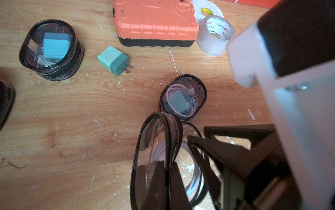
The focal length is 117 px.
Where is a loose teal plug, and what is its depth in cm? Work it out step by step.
Location: (113, 60)
Edge pixels: (107, 69), (120, 51)
Apparent size = √((120 - 107)² + (69 - 51)²) = 22 px
Actual size ≈ 4.4 cm
Distance from the camera = focal length · actual size / apparent size = 117 · 4.4 / 22 = 23.4 cm
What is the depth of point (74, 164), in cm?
18.4
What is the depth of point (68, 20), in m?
0.28
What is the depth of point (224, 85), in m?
0.30
